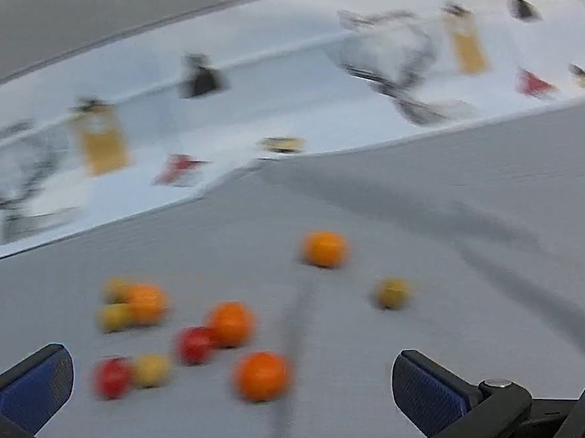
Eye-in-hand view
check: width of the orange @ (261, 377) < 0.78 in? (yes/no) no
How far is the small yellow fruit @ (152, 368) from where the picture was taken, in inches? 15.0 in.
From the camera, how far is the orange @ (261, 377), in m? Somewhere near 0.347 m.
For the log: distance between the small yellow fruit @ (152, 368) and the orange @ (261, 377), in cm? Looks like 9.2 cm.
